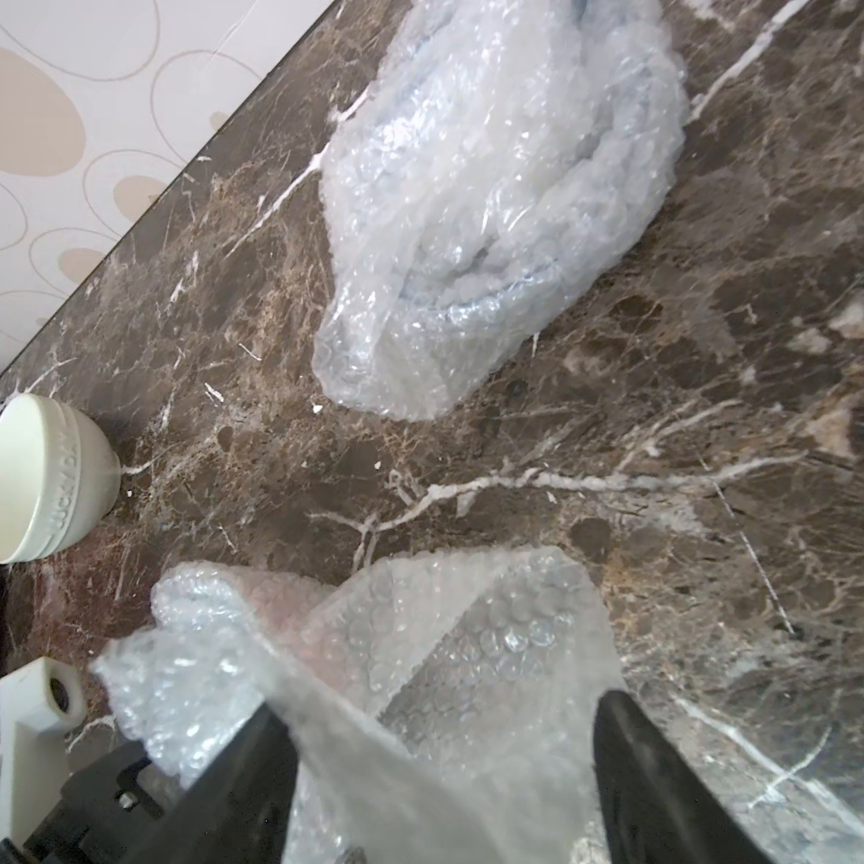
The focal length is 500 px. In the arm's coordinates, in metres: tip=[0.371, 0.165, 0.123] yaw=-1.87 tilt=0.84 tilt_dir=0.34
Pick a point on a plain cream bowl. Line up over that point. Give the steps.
Plain cream bowl: at (52, 473)
Going straight down, the gripper lands at: (608, 632)
Gap right in the picture ≈ -0.345 m
Gap up in the picture ≈ 0.068 m
Picture right, in the arm's axes = (cos(yaw), sin(yaw)) = (cos(-1.87), sin(-1.87)) = (-0.295, -0.956)
Picture up, in the arm's axes = (-sin(yaw), cos(yaw)) = (0.956, -0.295)
Move = gap right · picture right + gap up · picture up = -0.345 · (-0.295, -0.956) + 0.068 · (0.956, -0.295) = (0.167, 0.310) m
Goal = tip + move = (0.371, 0.165) + (0.167, 0.310) = (0.538, 0.475) m
Distance to move = √(0.167² + 0.310²) = 0.352 m
Lined up already (within 0.02 m)? 0.352 ≥ 0.02, so no
